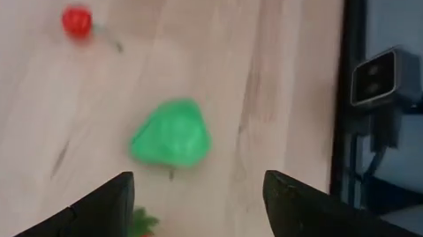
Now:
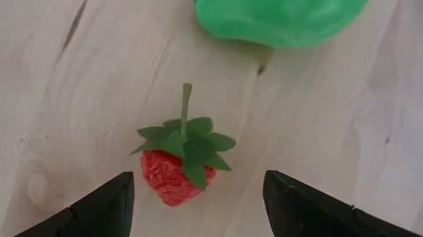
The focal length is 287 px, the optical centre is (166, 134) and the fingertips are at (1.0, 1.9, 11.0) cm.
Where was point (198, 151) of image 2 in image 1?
[138, 226]
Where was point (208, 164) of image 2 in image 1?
[143, 234]
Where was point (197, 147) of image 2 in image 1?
[138, 224]
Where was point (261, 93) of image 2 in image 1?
[173, 191]
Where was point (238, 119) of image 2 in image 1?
[162, 206]
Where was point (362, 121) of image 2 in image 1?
[233, 200]
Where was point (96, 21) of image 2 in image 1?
[74, 155]
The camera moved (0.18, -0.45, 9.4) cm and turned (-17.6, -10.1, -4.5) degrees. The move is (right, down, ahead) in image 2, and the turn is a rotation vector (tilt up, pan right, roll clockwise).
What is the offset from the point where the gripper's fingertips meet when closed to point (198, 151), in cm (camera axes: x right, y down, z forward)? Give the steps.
Match in image 1: (138, 226)
Lens distortion: small, but the parallax is too slight for a reliable depth
Depth by eye ≈ 11.2 cm
Right of the camera = (x − centre x) × depth ÷ focal length = (198 − 166) × 11.2 ÷ 287 = 1.2 cm
Down from the camera = (y − centre y) × depth ÷ focal length = (151 − 134) × 11.2 ÷ 287 = 0.7 cm
From the fingertips = (right, down, depth) − fingertips = (1.2, 0.7, 11.2) − (1.0, 1.9, 11.0) = (0.2, -1.2, 0.2) cm
Between the fingers? maybe
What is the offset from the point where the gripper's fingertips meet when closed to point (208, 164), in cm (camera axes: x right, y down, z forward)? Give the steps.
Match in image 1: (143, 234)
Lens distortion: small, but the parallax is too slight for a reliable depth
Depth by eye ≈ 11.1 cm
Right of the camera = (x − centre x) × depth ÷ focal length = (208 − 166) × 11.1 ÷ 287 = 1.6 cm
Down from the camera = (y − centre y) × depth ÷ focal length = (164 − 134) × 11.1 ÷ 287 = 1.2 cm
From the fingertips = (right, down, depth) − fingertips = (1.6, 1.2, 11.1) − (1.0, 1.9, 11.0) = (0.6, -0.7, 0.1) cm
Between the fingers? yes
